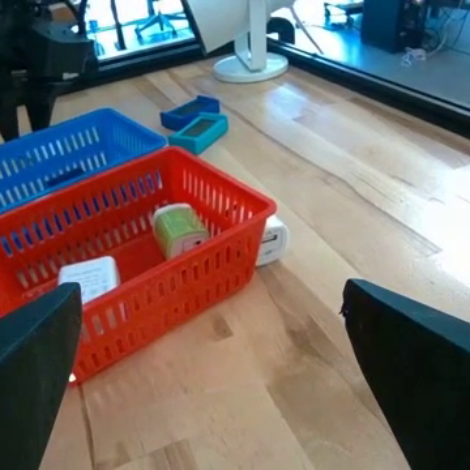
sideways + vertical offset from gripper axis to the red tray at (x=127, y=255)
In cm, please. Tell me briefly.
Shift 5.1 cm to the left and 6.7 cm down.
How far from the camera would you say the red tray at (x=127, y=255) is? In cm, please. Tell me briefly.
It's roughly 30.9 cm from the lens.
